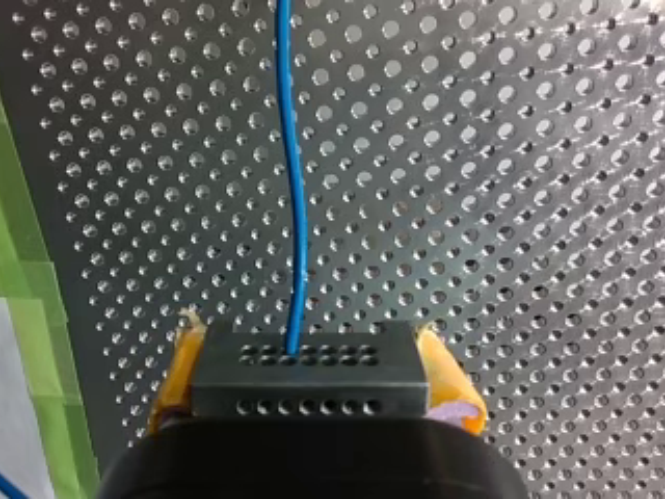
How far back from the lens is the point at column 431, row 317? 40.4 centimetres
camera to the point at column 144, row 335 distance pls 43.0 centimetres
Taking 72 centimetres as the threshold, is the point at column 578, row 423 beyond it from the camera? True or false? False
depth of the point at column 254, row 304 41.4 centimetres
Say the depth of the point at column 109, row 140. 37.6 centimetres
